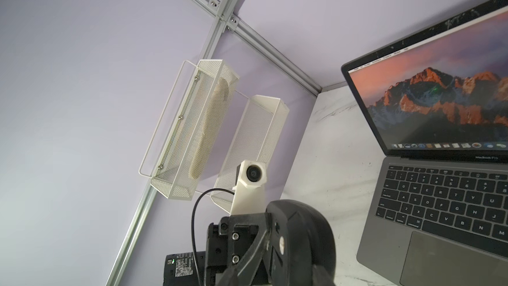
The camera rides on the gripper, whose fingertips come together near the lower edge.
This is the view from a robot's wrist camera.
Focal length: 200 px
In which direction and by how much should the end effector translate sideways to align with the laptop near 449,253? Measure in centimeters. Answer in JSON. Positive means left.
Answer:
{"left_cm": -25.9}
In which direction and by how much should the end effector translate sideways to align with the black mouse near 300,253? Measure in centimeters. Answer in JSON. Use signs: + is left.
Answer:
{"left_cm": -1.5}
From the hand camera, give the black mouse near 300,253's vertical offset from the gripper centerline. Measure in centimeters. Answer in JSON. Use signs: + is down.
Answer:
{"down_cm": -0.2}
How far ahead of your fingertips is the black mouse near 300,253, counting only the way the gripper faces? Measure in centimeters. Answer in JSON.
Answer:
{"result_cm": 1.2}
